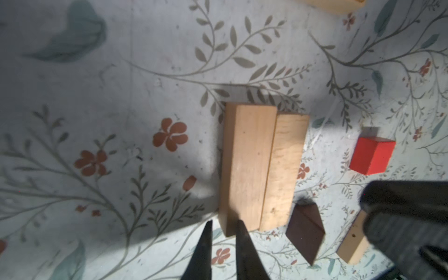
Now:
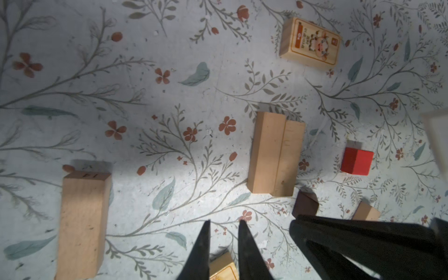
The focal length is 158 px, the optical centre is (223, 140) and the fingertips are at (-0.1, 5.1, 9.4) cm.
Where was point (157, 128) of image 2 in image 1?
[3, 166]
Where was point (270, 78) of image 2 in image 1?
[245, 34]
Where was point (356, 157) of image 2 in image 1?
[374, 153]
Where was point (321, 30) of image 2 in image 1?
out of view
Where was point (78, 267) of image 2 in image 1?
out of view
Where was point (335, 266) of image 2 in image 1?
out of view
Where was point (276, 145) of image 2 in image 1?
[261, 160]
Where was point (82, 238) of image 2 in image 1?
out of view
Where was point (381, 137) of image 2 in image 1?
[402, 117]
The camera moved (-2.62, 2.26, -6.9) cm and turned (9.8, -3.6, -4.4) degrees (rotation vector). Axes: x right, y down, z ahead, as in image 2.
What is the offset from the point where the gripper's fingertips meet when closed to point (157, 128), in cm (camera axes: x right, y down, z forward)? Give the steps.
Same point in image 1: (3, 166)
Lens distortion: small
With the camera's turn undone = (3, 166) rotated by (-9.8, 3.6, 4.4) degrees = (21, 175)
Shift in x = 21 - 157 = -136 px
Pixels from centre = 21 - 223 = -202 px
Depth = (focal length · move right - pixels from centre · move ahead) / shift = (158 · (-2.62) - (-202) · (-6.9)) / (-136) = (-413.96 - 1393.8) / (-136) = -1807.76 / (-136) = 13.3 cm
Right of the camera = (x - centre x) · depth / focal length = (157 - 223) · 13.3 / 158 = -5.6 cm
Down from the camera = (y - centre y) · depth / focal length = (128 - 140) · 13.3 / 158 = -1.0 cm
Offset = (right, down, depth) - fingertips = (-5.6, -1.0, 13.3) - (-0.1, 5.1, 9.4) = (-5.5, -6.1, 3.9) cm
Would closing now pinch that exact spot? no
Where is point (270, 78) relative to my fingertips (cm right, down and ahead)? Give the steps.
Same point in image 1: (245, 34)
Lens distortion: small
With the camera's turn undone = (245, 34) rotated by (-9.8, 3.6, 4.4) degrees = (259, 71)
Shift in x = 259 - 270 = -11 px
Pixels from centre = 259 - 223 = 36 px
Depth = (focal length · move right - pixels from centre · move ahead) / shift = (158 · (-2.62) - 36 · (-6.9)) / (-11) = (-413.96 - (-248.4)) / (-11) = -165.56 / (-11) = 15.1 cm
Right of the camera ≈ 4.4 cm
Down from the camera ≈ -5.6 cm
Offset = (right, down, depth) - fingertips = (4.4, -5.6, 15.1) - (-0.1, 5.1, 9.4) = (4.5, -10.7, 5.7) cm
Would closing now pinch that exact spot? no
